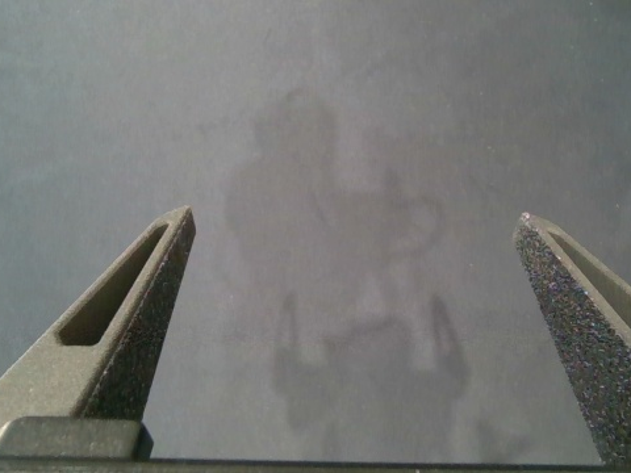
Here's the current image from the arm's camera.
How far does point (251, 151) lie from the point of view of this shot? around 32.7 centimeters
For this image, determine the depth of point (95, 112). around 34.5 centimeters
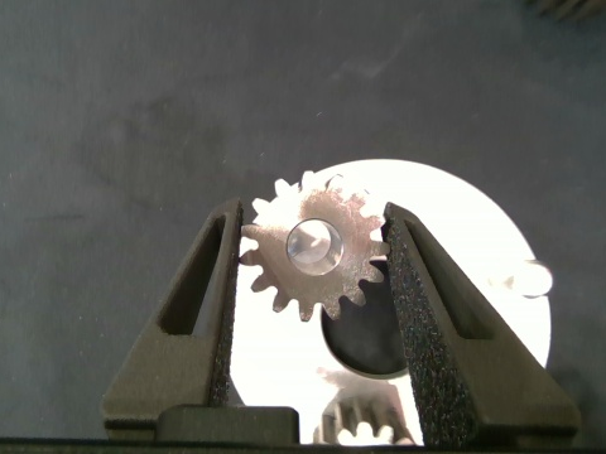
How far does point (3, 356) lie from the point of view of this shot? around 18.3 centimeters
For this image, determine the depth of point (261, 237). around 11.3 centimeters
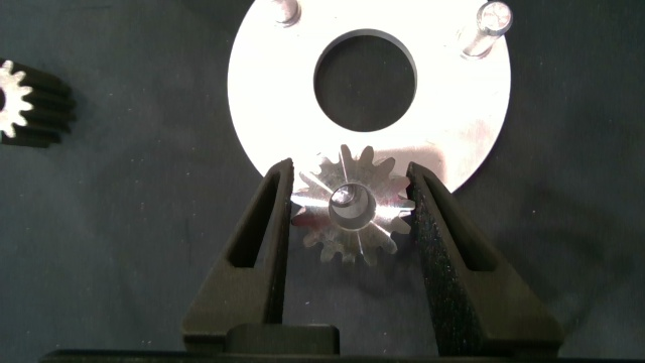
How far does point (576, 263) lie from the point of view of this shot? around 16.0 centimeters
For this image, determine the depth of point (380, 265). around 16.8 centimeters
